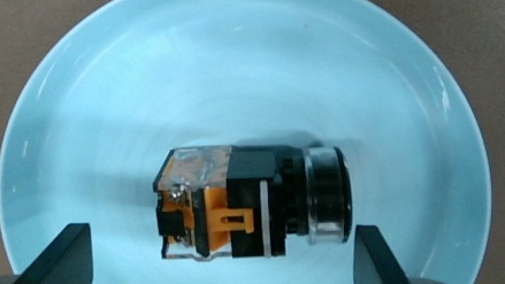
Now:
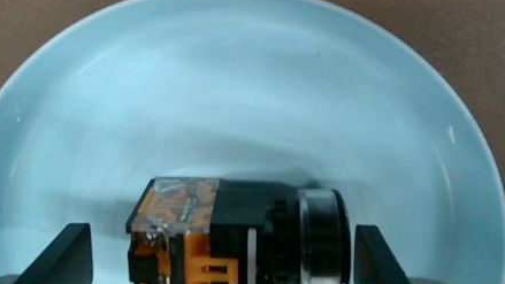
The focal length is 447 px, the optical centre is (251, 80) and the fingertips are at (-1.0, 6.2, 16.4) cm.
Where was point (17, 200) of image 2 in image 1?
[49, 181]
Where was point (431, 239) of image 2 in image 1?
[423, 187]
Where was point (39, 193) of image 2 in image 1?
[68, 173]
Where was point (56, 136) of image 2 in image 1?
[79, 120]
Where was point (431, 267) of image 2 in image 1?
[425, 213]
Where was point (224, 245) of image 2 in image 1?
[239, 197]
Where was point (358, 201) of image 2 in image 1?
[355, 156]
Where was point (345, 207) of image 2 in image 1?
[345, 159]
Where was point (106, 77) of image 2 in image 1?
[119, 63]
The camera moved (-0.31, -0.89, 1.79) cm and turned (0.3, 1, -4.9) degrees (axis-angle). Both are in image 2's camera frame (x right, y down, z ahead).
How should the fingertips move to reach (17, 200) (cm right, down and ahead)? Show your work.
In image 1: (49, 181)
Lens distortion: small
Corrected for the turn = (49, 181) rotated by (-0.3, -1, 4.9) degrees = (31, 166)
Disparity in y = 166 - 200 = -34 px
Pixels from centre = 166 - 80 = 86 px
Depth = (focal length * move down - pixels from centre * move ahead) / disparity = (447 * (-0.89) - 86 * 1.79) / (-34) = (-397.83 - 153.94) / (-34) = -551.77 / (-34) = 16.2 cm
Right of the camera = (x - centre x) * depth / focal length = (17 - 251) * 16.2 / 447 = -8.5 cm
Down from the camera = (y - centre y) * depth / focal length = (200 - 80) * 16.2 / 447 = 4.3 cm
Offset = (right, down, depth) - fingertips = (-8.5, 4.3, 16.2) - (-1.0, 6.2, 16.4) = (-7.5, -1.9, -0.2) cm
Between the fingers? no
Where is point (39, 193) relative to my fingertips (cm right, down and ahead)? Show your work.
In image 1: (68, 173)
Lens distortion: small
Corrected for the turn = (68, 173) rotated by (-0.3, -1, 4.9) degrees = (51, 160)
Disparity in y = 160 - 193 = -33 px
Pixels from centre = 160 - 80 = 80 px
Depth = (focal length * move down - pixels from centre * move ahead) / disparity = (447 * (-0.89) - 80 * 1.79) / (-33) = (-397.83 - 143.2) / (-33) = -541.03 / (-33) = 16.4 cm
Right of the camera = (x - centre x) * depth / focal length = (39 - 251) * 16.4 / 447 = -7.8 cm
Down from the camera = (y - centre y) * depth / focal length = (193 - 80) * 16.4 / 447 = 4.1 cm
Offset = (right, down, depth) - fingertips = (-7.8, 4.1, 16.4) - (-1.0, 6.2, 16.4) = (-6.8, -2.1, 0.0) cm
Between the fingers? no
